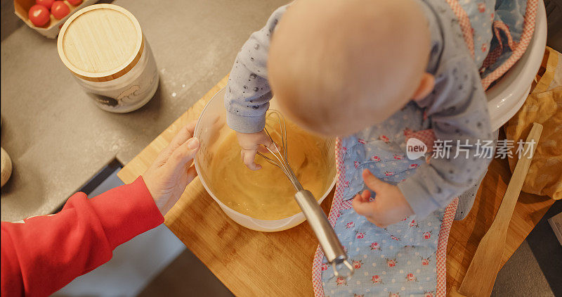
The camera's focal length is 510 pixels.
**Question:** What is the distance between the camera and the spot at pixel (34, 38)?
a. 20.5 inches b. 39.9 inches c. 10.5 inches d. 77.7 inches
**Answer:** b

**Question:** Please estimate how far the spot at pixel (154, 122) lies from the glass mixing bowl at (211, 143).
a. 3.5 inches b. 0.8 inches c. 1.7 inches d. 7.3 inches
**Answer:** d

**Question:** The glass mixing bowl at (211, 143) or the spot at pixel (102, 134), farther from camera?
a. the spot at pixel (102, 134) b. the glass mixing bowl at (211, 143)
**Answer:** a

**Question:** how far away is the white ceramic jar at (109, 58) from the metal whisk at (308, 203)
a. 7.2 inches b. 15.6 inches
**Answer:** b

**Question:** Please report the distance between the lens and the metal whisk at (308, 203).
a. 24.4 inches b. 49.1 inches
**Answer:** a

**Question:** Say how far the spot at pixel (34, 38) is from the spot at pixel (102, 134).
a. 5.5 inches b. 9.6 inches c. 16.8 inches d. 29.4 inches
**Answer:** b

